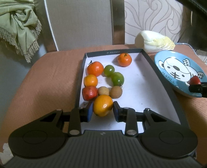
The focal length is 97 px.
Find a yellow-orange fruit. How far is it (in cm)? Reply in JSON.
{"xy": [102, 105], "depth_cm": 13.1}
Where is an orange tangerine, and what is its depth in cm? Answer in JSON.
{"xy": [95, 68], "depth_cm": 22.1}
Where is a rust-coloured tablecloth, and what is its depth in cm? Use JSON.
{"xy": [51, 80], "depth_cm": 25.4}
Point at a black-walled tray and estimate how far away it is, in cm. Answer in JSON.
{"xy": [80, 82], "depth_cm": 19.2}
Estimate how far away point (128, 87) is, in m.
0.21
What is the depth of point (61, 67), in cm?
29.7
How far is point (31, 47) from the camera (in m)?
0.32
